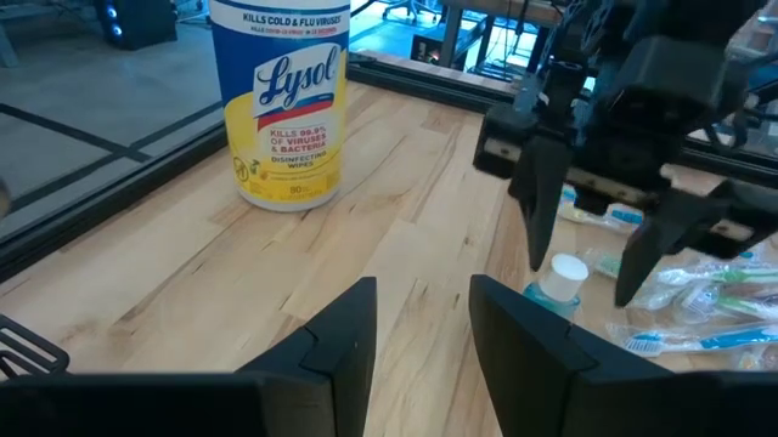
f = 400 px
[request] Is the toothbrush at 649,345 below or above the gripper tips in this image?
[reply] below
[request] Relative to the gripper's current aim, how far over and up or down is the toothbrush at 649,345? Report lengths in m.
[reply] right 0.185 and down 0.134
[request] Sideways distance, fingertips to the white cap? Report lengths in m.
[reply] right 0.090
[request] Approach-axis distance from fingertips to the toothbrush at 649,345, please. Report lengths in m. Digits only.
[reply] 0.150
